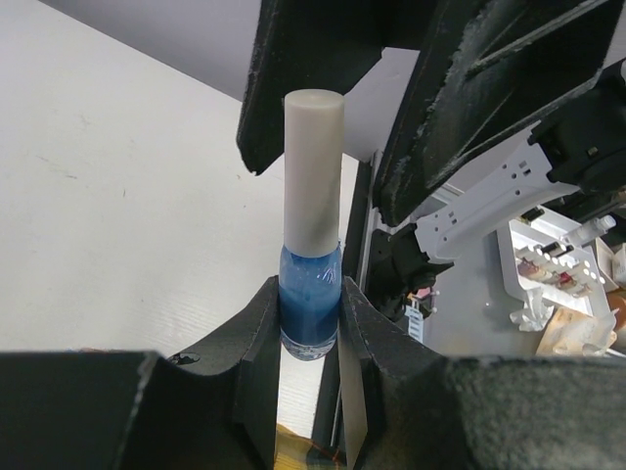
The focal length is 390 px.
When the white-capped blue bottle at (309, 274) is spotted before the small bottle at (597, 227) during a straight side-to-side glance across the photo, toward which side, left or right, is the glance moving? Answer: right
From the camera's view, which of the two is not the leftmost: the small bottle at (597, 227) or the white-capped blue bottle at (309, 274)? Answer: the small bottle
